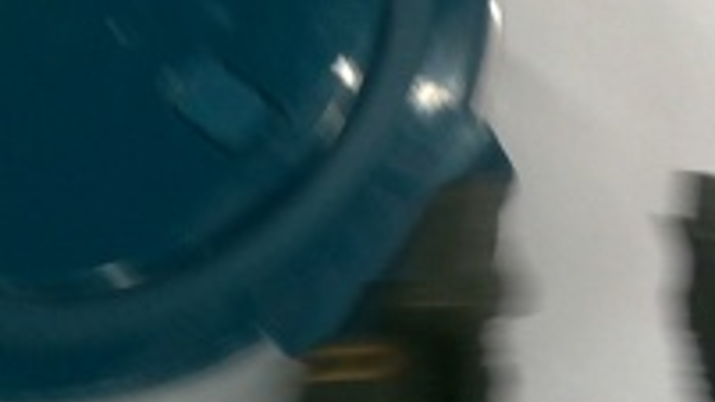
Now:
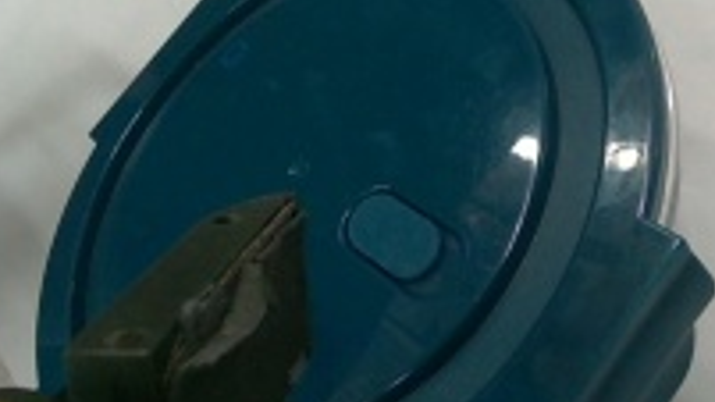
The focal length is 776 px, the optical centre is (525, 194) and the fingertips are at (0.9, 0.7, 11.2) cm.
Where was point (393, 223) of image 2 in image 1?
[214, 84]
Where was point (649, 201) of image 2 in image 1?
[464, 96]
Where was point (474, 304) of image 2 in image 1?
[291, 171]
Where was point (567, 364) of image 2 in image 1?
[376, 234]
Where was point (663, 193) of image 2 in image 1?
[478, 92]
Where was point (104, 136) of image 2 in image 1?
out of view
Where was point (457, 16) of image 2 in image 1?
out of view
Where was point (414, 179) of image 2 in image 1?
[242, 49]
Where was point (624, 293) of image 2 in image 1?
[433, 174]
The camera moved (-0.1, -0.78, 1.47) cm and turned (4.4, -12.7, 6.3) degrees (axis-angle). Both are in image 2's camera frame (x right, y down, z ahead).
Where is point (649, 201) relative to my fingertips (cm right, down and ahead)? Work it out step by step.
Same point in image 1: (464, 96)
Lens distortion: small
Corrected for the turn = (464, 96) rotated by (-4.4, 12.7, -6.3) degrees = (629, 154)
Shift in y = 154 - 201 = -47 px
Pixels from centre = 154 - 194 = -40 px
Depth = (focal length * move down - pixels from centre * move ahead) / shift = (776 * (-0.78) - (-40) * 1.47) / (-47) = (-605.28 - (-58.8)) / (-47) = -546.48 / (-47) = 11.6 cm
Right of the camera = (x - centre x) * depth / focal length = (649 - 525) * 11.6 / 776 = 1.9 cm
Down from the camera = (y - centre y) * depth / focal length = (201 - 194) * 11.6 / 776 = 0.1 cm
From the fingertips = (right, down, depth) - fingertips = (1.9, 0.1, 11.6) - (0.9, 0.7, 11.2) = (1.0, -0.6, 0.4) cm
If I closed now, would that point be between the fingertips? maybe
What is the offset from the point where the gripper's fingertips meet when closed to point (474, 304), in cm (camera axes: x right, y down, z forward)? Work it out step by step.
Same point in image 1: (291, 171)
Lens distortion: small
Corrected for the turn = (291, 171) rotated by (-4.4, 12.7, -6.3) degrees = (471, 246)
Shift in y = 246 - 304 = -58 px
Pixels from centre = 246 - 194 = 52 px
Depth = (focal length * move down - pixels from centre * move ahead) / shift = (776 * (-0.78) - 52 * 1.47) / (-58) = (-605.28 - 76.44) / (-58) = -681.72 / (-58) = 11.8 cm
Right of the camera = (x - centre x) * depth / focal length = (474 - 525) * 11.8 / 776 = -0.8 cm
Down from the camera = (y - centre y) * depth / focal length = (304 - 194) * 11.8 / 776 = 1.7 cm
From the fingertips = (right, down, depth) - fingertips = (-0.8, 1.7, 11.8) - (0.9, 0.7, 11.2) = (-1.7, 1.0, 0.6) cm
If I closed now, would that point be between the fingertips? maybe
